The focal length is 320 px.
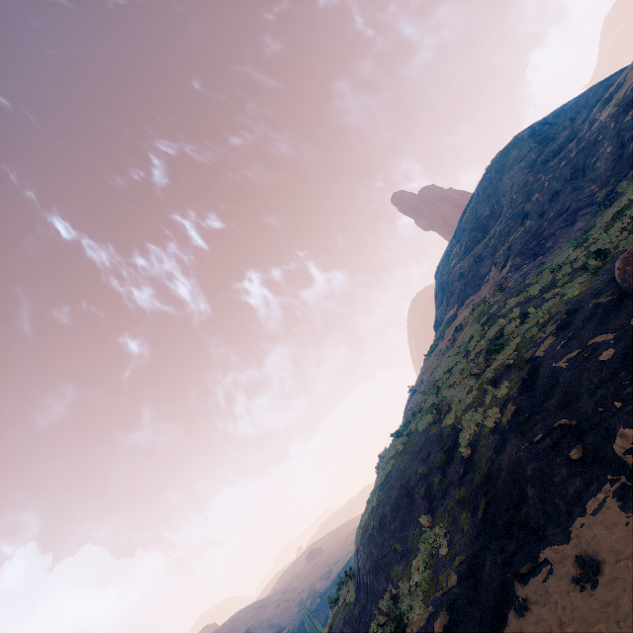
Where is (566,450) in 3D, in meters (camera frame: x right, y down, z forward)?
(6.57, 3.52, 8.32)

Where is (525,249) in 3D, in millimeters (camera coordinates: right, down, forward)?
(17597, -5616, 26625)

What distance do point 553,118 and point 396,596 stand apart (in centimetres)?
4967

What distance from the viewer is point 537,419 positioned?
31.4ft

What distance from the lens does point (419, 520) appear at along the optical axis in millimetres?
12656

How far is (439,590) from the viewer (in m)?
9.32

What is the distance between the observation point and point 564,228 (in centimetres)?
2389

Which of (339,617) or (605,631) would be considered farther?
(339,617)

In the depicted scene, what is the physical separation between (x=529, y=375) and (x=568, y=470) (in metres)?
3.77

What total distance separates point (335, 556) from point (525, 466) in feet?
287

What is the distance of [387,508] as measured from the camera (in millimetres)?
14805

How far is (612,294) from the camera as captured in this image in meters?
10.8

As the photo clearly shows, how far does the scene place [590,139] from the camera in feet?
86.3

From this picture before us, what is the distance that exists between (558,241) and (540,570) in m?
23.1

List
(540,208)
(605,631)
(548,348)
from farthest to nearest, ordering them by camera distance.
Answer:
(540,208) > (548,348) > (605,631)

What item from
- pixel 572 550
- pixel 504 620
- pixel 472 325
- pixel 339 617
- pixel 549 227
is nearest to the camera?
pixel 572 550

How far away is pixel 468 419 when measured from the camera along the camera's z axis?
12.9 m

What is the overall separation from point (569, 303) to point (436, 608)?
11.5 metres

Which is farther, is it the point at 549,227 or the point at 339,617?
the point at 549,227

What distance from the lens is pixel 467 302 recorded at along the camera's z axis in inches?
1304

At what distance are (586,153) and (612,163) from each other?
4236 mm

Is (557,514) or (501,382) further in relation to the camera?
(501,382)

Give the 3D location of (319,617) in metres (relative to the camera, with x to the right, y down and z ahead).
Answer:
(0.60, 51.83, 54.47)
